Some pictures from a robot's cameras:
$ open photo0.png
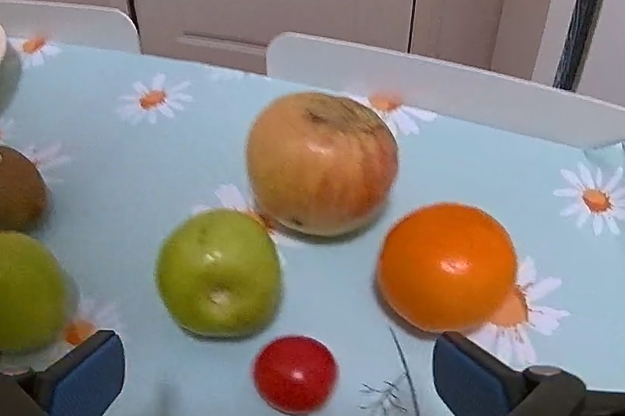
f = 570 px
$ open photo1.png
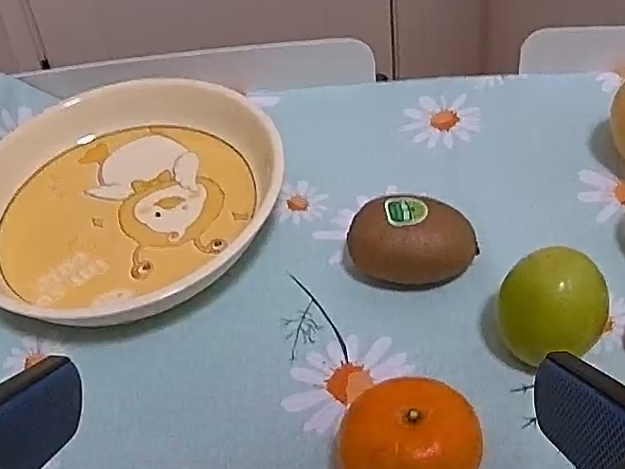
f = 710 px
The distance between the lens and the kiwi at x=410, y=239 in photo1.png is 341 mm.
